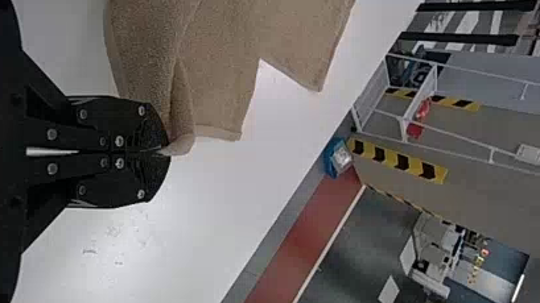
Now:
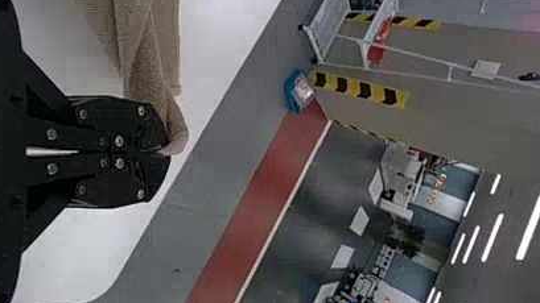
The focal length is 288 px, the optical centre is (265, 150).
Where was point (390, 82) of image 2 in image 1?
[428, 157]
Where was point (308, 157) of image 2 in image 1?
[340, 220]
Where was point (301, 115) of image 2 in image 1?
[337, 179]
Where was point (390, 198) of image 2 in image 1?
[423, 269]
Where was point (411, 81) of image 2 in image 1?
[450, 158]
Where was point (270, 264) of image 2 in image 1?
out of view
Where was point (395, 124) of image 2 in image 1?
[433, 198]
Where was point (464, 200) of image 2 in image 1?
[511, 283]
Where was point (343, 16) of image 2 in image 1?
[383, 91]
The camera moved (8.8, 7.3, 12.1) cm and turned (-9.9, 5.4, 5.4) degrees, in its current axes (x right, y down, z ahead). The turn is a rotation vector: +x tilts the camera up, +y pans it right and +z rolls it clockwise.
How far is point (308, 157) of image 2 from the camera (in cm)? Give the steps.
Match in image 1: (340, 220)
Lens distortion: small
With the camera's turn undone = (340, 220) rotated by (9.9, -5.4, -5.4) degrees = (314, 162)
Shift in x = 314 − 308 = 6 px, too small to triangulate
Depth ≈ 306.5 cm
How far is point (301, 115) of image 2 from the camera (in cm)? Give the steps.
Match in image 1: (337, 179)
Lens distortion: small
With the camera's turn undone = (337, 179) rotated by (9.9, -5.4, -5.4) degrees = (309, 124)
Shift in y = 124 − 115 = 9 px, too small to triangulate
Depth ≈ 261.0 cm
